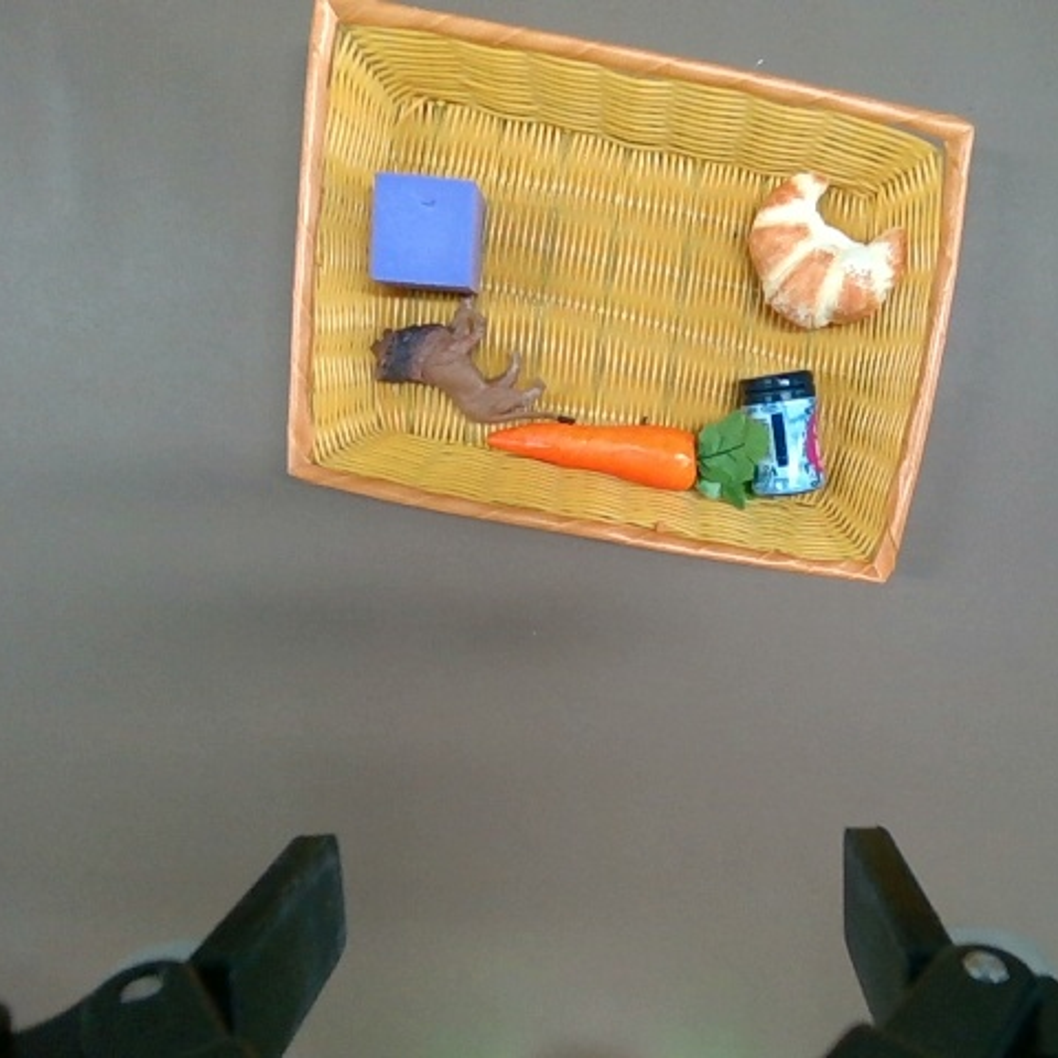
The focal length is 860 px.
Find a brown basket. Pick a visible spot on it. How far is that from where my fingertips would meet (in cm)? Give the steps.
Where the fingertips would meet: pixel (596, 843), depth ≈ 16.4 cm
Brown basket: pixel (627, 166), depth ≈ 56.1 cm
Ahead = object depth - fingertip depth = 56.1 - 16.4 = 39.7 cm
Right of the fingertips ≈ -0.6 cm
Down from the fingertips ≈ -30.2 cm
Total distance = √(ahead² + right² + down²) = √(39.7² + (-0.6)² + (-30.2)²) = 49.9 cm
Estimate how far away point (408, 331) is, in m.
0.552
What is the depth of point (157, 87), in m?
0.549
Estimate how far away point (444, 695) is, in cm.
62.1
